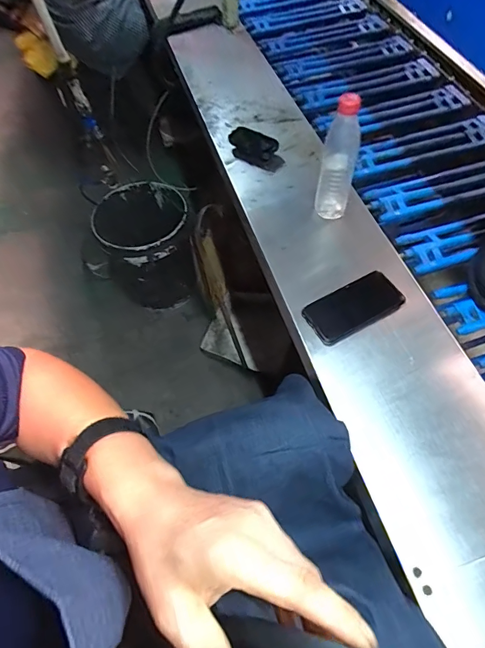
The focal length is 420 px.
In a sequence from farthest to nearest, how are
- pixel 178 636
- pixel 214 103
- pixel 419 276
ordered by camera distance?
pixel 214 103 > pixel 419 276 > pixel 178 636

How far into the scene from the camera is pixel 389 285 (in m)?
0.707

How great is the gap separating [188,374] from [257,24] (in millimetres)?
1144

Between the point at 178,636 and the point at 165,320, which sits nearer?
the point at 178,636

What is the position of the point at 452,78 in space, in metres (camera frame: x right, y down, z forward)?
(0.580, -0.675, 1.145)

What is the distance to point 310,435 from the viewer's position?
0.524 metres

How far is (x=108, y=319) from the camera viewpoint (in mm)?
1605

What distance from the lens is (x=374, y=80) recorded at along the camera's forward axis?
114.4cm

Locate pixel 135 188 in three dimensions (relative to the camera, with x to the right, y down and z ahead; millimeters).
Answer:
(-362, -459, 1411)

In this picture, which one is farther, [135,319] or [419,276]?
[135,319]

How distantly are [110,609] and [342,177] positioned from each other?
0.715 meters

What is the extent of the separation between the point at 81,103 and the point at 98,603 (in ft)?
4.233

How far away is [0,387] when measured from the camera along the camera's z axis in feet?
1.157

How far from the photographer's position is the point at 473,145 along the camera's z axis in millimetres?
955

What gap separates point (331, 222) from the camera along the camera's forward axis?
812 mm

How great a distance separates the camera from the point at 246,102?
1.004 m

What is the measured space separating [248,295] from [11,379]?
1.194 meters

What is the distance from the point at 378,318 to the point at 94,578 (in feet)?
1.819

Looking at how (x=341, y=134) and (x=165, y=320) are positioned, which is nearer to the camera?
(x=341, y=134)

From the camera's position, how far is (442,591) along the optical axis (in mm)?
490

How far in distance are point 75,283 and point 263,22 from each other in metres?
1.148

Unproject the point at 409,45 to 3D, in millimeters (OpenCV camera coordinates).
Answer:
(502, -835, 1248)

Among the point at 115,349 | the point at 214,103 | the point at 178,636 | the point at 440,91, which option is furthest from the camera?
the point at 115,349
